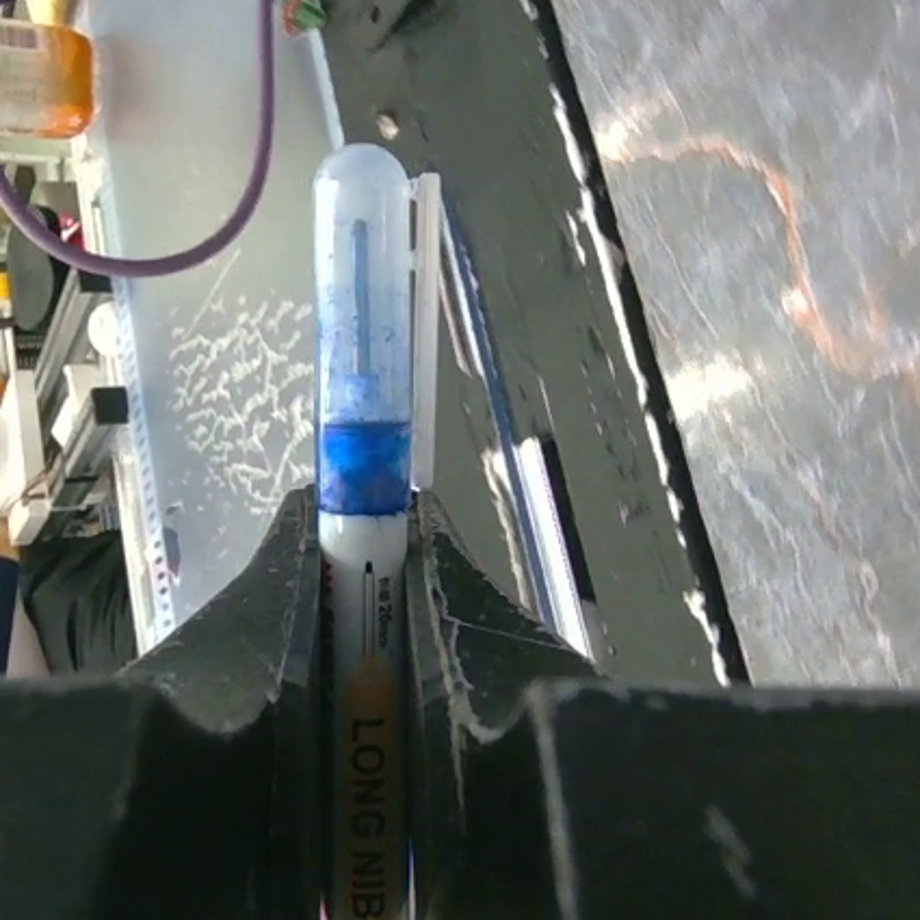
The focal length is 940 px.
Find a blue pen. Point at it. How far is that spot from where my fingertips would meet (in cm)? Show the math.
Where the fingertips would meet: pixel (370, 509), depth ≈ 15.0 cm
Blue pen: pixel (362, 185), depth ≈ 11.1 cm
Forward = object depth - fingertip depth = 11.1 - 15.0 = -3.9 cm
Right of the fingertips ≈ -0.1 cm
Down from the fingertips ≈ -4.3 cm
Total distance = sqrt(forward^2 + right^2 + down^2) = sqrt((-3.9)^2 + (-0.1)^2 + (-4.3)^2) = 5.8 cm
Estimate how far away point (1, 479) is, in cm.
90.7
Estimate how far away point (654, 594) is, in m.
0.25
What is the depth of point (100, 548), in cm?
90.6
